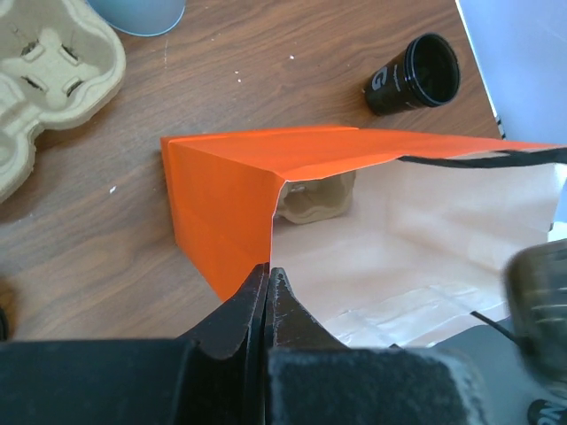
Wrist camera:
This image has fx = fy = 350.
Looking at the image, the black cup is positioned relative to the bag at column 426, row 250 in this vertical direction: up.
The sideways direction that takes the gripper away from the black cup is left.
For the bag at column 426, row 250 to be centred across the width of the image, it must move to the left.
